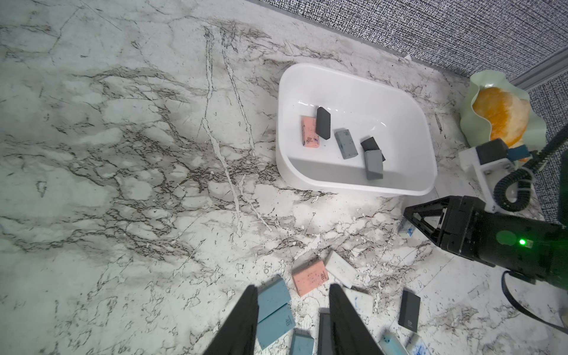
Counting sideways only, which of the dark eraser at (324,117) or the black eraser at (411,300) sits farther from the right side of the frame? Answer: the dark eraser
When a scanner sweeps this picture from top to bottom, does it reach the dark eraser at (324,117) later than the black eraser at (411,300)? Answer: no
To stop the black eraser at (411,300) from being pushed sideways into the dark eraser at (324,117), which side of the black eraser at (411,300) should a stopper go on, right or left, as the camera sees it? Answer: left
